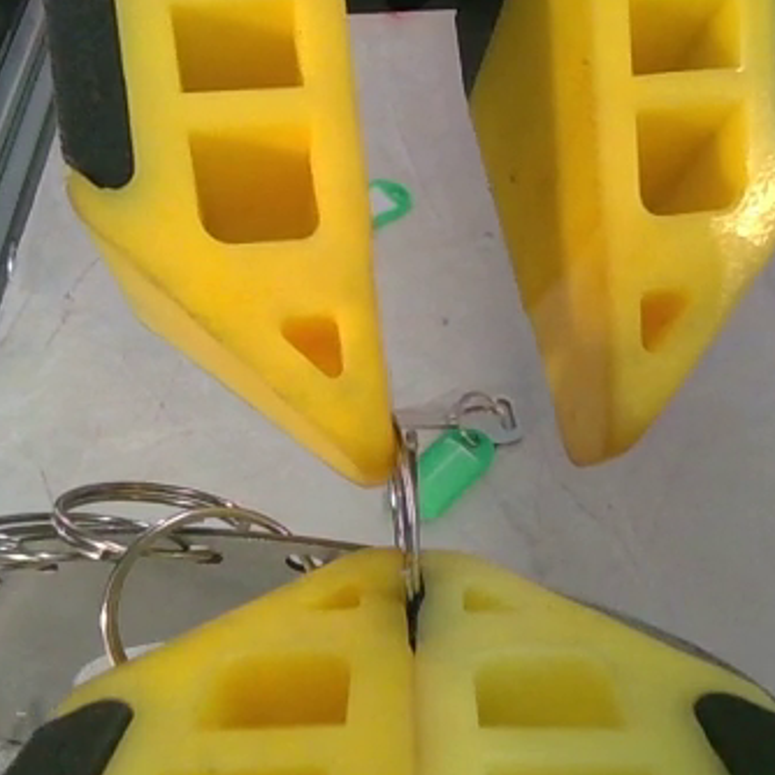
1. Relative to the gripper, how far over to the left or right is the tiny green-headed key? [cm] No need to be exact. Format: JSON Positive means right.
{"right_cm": 2}
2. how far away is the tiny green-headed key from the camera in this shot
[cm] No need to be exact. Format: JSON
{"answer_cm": 33}
